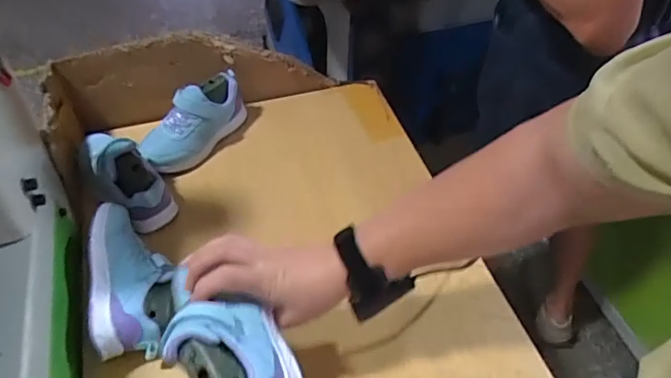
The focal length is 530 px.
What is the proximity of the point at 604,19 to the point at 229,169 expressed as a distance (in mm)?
511

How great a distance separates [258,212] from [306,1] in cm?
51.4

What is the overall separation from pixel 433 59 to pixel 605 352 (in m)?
0.883

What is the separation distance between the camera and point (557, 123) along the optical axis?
1.410 ft

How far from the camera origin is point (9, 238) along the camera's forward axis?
50.9 cm

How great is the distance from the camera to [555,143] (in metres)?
0.434

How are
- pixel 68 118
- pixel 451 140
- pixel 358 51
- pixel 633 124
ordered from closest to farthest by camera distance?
pixel 633 124 < pixel 68 118 < pixel 358 51 < pixel 451 140

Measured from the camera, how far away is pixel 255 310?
471 millimetres

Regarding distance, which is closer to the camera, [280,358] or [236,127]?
[280,358]

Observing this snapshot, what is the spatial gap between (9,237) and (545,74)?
2.478ft

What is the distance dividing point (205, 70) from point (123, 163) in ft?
0.707

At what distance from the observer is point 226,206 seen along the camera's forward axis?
2.370ft

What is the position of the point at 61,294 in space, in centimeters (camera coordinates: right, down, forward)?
(-28.7, 10.9, 55.8)

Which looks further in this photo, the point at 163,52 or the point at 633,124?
the point at 163,52

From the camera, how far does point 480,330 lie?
2.021 ft

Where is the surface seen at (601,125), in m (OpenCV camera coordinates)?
(0.174, -0.042, 0.345)

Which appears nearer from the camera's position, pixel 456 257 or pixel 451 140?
pixel 456 257

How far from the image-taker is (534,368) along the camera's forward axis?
0.584 m

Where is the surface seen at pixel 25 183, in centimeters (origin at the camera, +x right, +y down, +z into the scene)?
(-30.6, -0.6, 52.0)

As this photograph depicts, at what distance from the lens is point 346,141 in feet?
2.759

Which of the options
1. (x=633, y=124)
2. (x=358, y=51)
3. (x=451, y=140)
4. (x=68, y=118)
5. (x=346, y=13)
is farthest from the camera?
(x=451, y=140)

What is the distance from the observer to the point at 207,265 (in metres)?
0.470

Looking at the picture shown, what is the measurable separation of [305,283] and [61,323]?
0.261 metres
